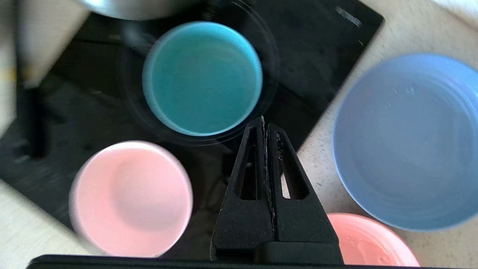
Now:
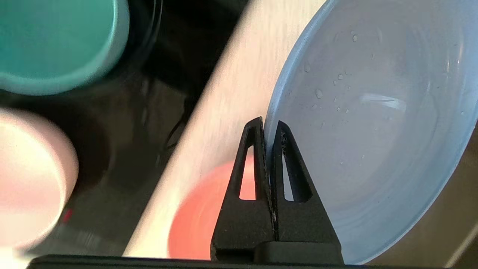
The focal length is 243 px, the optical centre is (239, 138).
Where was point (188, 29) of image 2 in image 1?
[294, 99]
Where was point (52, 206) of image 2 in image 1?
[170, 225]
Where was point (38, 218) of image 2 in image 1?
[158, 233]
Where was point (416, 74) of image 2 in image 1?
out of view
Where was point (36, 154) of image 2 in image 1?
[169, 180]
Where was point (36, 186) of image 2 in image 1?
[161, 206]
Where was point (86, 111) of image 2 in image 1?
[207, 152]
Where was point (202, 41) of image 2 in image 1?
[303, 108]
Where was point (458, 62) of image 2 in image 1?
out of view
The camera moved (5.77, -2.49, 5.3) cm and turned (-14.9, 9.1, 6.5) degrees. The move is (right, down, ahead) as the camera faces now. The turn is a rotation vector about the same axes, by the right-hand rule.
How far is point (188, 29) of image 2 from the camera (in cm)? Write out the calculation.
Same point in image 1: (294, 99)
Lens distortion: small
With the camera's turn undone = (294, 99) rotated by (14.9, -9.1, -6.5) degrees = (248, 27)
Shift in x = 248 - 188 = 60 px
Pixels from centre = 248 - 239 = 9 px
Depth = (focal length * move right - pixels from centre * move ahead) / shift = (243 * 5.77 - 9 * 5.3) / 60 = (1402.11 - 47.7) / 60 = 1354.41 / 60 = 22.6 cm
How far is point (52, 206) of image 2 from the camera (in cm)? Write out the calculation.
Same point in image 1: (170, 225)
Lens distortion: small
With the camera's turn undone = (170, 225) rotated by (14.9, -9.1, -6.5) degrees = (139, 170)
Shift in x = 139 - 52 = 87 px
Pixels from centre = 139 - 239 = -100 px
Depth = (focal length * move right - pixels from centre * move ahead) / shift = (243 * 5.77 - (-100) * 5.3) / 87 = (1402.11 - (-530)) / 87 = 1932.11 / 87 = 22.2 cm
